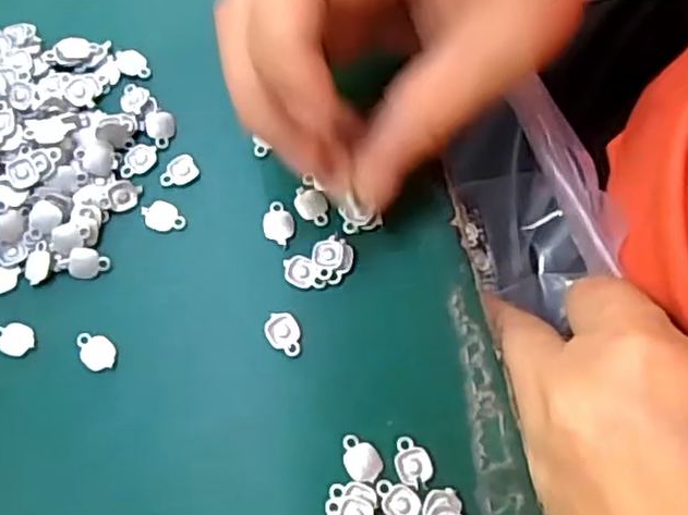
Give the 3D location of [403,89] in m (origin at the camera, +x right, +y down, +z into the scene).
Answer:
(0.016, -0.046, 0.200)

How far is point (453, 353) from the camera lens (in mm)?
223

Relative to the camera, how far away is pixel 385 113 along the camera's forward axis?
0.202 m

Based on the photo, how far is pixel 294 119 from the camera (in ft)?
0.604

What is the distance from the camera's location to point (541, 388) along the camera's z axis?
0.677 ft

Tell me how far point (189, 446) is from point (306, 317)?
0.052 metres

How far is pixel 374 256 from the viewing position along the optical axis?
0.231 metres

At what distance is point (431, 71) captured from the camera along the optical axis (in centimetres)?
19.7

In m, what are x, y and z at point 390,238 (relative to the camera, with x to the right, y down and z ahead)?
(0.014, -0.006, 0.233)

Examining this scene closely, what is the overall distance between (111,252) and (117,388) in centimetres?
4.4

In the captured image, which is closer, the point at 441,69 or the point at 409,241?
the point at 441,69

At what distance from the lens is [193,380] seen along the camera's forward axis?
217mm

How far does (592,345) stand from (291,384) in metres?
0.084

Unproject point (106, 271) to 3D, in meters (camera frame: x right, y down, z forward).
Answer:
(-0.075, 0.005, 0.226)

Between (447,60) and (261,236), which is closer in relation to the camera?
(447,60)

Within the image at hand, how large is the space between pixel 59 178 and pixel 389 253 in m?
0.109

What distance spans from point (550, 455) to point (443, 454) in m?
0.029

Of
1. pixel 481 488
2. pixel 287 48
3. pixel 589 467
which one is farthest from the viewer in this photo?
pixel 481 488

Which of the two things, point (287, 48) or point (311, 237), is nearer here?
point (287, 48)

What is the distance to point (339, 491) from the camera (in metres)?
0.208

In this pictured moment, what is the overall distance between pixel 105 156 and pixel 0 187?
0.035 metres

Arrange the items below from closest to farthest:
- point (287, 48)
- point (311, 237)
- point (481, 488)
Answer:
point (287, 48) → point (481, 488) → point (311, 237)

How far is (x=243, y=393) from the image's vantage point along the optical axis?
0.710 feet
